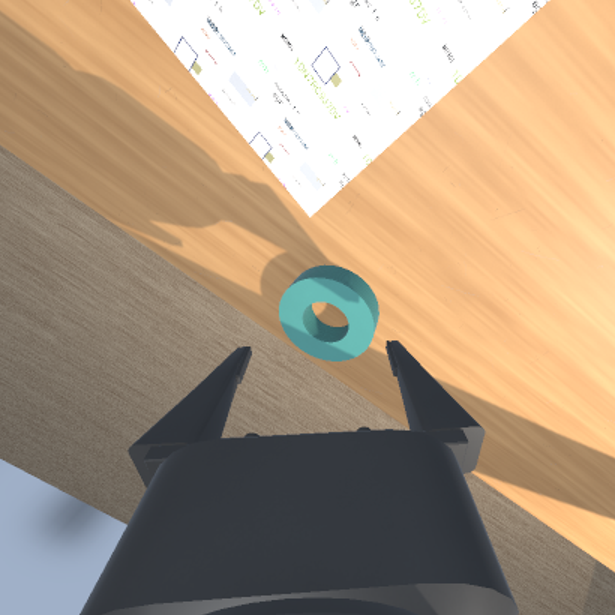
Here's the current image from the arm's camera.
find the forward offset of the roll of tape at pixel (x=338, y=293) from the fingertips along the approach axis
Tell me briefly.

35 millimetres from the fingertips.

find the forward offset of pixel (x=150, y=233) from the fingertips along the approach axis
Tell me briefly.

92 millimetres from the fingertips.

find the forward offset of pixel (x=474, y=56) from the fingertips along the approach axis
Tell me briefly.

24 millimetres from the fingertips.

Need to align with the roll of tape: what's my horizontal and vertical correction? Answer in a sentence.

11 millimetres to the right and 16 millimetres up should do it.

Tell me how to nudge the arm so it's aiming right at pixel (x=474, y=56). Answer in a sentence.

Slide 72 millimetres to the right and 129 millimetres up.

